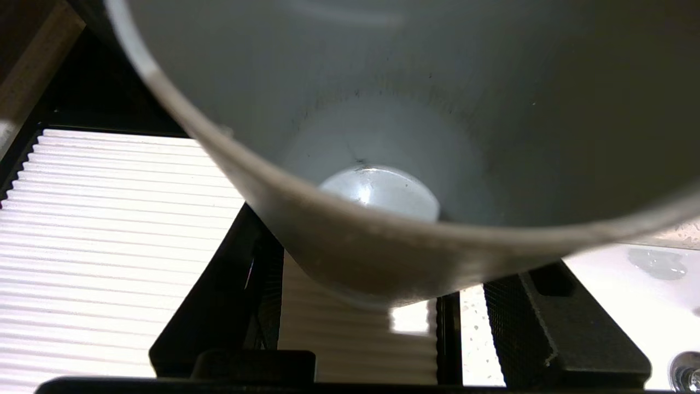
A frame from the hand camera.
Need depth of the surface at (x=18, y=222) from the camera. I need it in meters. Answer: 0.152 m
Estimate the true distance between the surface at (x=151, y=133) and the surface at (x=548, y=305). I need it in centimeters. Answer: 17.9 cm
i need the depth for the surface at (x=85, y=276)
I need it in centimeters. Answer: 14.2 cm
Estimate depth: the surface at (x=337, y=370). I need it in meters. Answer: 0.130 m
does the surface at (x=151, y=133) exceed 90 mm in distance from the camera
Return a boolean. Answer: true
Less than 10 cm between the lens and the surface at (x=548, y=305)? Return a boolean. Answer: true
